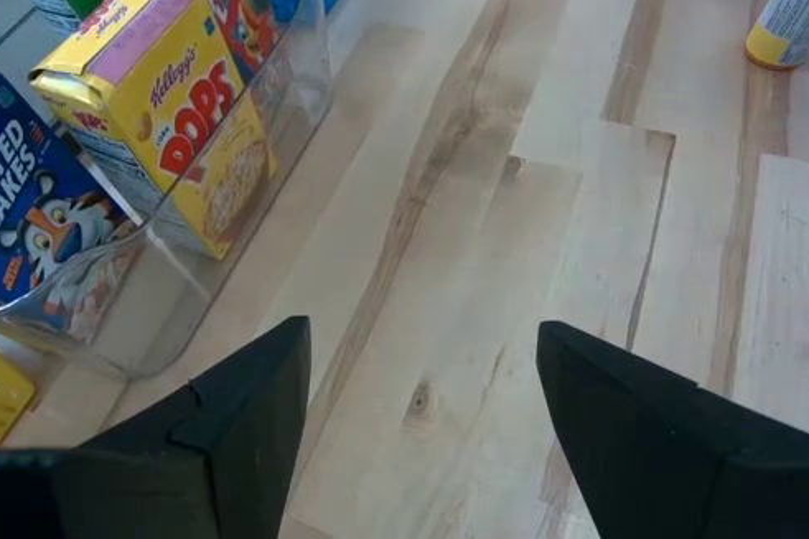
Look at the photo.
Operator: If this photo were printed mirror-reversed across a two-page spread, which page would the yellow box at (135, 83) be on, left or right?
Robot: right
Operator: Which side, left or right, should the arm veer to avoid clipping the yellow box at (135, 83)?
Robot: right
